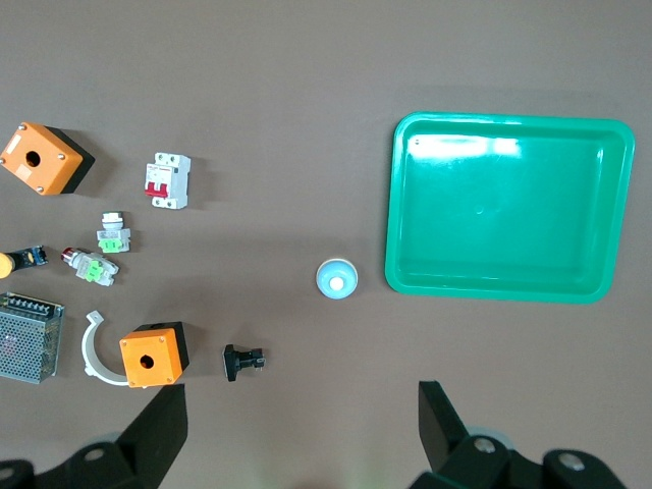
Q: Are the camera and the spot at (115,398) separated by more than 1 m? (Y/N)
A: N.
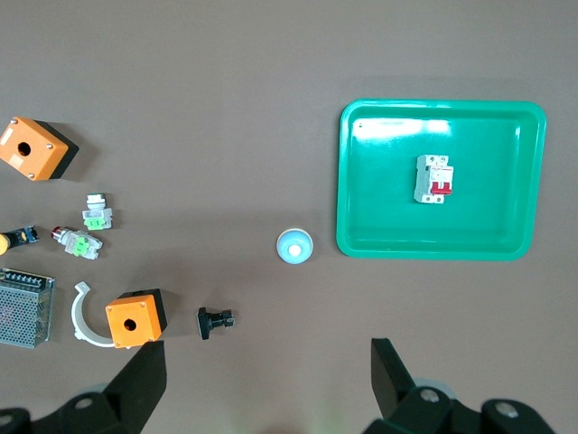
Q: Are the camera and the spot at (402,336) separated by more than 1 m? (Y/N)
A: N.
